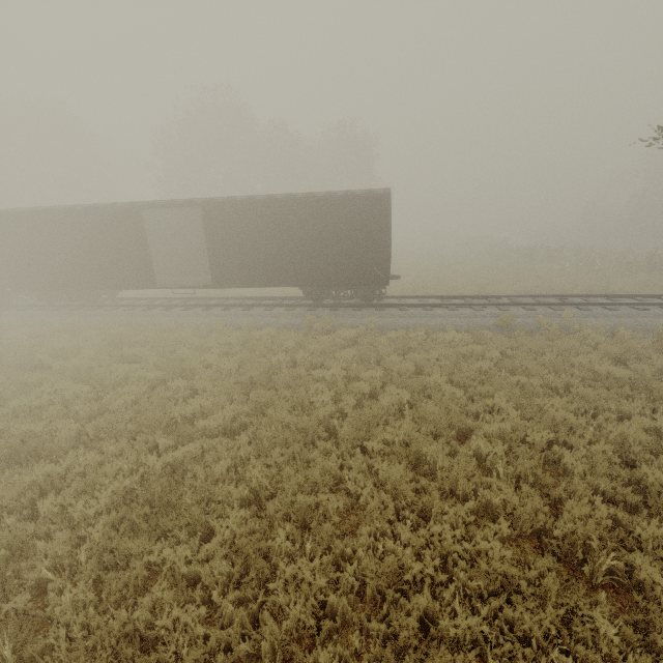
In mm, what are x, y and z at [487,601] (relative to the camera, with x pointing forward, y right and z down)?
(3746, 1762, 3050)

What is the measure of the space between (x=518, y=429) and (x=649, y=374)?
13.4ft

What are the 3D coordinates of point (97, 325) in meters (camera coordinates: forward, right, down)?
(14.91, -10.50, -0.26)

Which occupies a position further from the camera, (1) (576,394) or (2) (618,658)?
(1) (576,394)

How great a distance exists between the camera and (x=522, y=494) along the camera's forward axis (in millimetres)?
5223

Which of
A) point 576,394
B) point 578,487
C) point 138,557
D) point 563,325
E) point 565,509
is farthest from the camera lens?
point 563,325

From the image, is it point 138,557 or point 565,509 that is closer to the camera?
point 138,557

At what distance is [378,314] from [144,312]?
1125cm

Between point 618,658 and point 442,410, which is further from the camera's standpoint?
point 442,410

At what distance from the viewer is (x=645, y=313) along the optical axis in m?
12.9

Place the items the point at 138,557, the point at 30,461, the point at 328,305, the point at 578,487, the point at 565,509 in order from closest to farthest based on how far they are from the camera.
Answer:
the point at 138,557 → the point at 565,509 → the point at 578,487 → the point at 30,461 → the point at 328,305

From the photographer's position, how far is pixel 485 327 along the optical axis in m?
12.7

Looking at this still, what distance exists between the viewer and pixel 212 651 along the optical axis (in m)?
3.55

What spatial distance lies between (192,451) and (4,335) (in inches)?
540

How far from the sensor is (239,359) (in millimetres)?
10680

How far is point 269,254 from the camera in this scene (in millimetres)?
14266

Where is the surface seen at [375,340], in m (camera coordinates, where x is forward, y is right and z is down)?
(11.50, 1.53, 0.31)

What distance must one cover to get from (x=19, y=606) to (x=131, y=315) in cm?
1395

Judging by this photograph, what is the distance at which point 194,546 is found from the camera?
459 centimetres

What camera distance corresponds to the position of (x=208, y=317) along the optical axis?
601 inches
